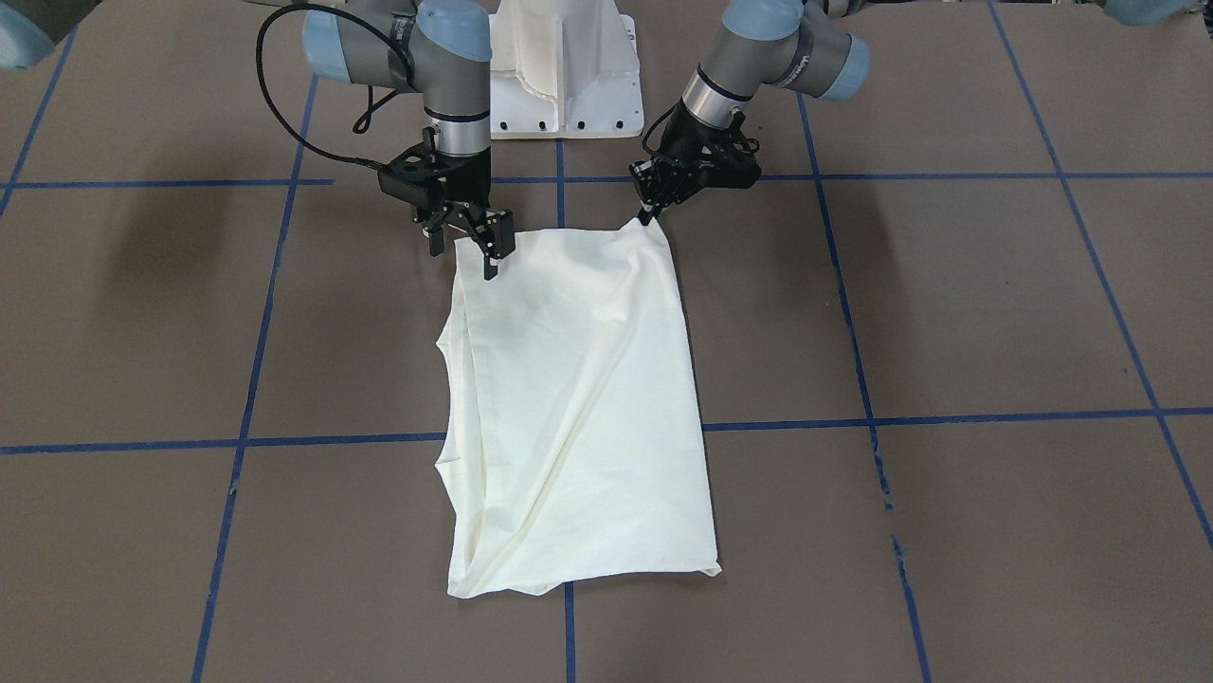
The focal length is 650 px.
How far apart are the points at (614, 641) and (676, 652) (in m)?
0.070
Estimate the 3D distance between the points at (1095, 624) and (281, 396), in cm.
102.2
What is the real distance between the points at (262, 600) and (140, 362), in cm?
36.0
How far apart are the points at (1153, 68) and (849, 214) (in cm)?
68.3
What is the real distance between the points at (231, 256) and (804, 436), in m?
0.824
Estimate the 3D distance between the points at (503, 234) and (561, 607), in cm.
45.1
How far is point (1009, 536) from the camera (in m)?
0.807
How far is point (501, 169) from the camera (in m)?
1.008
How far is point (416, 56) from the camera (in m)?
0.685
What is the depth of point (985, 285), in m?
0.960
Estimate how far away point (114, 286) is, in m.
0.890
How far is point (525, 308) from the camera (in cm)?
89.7
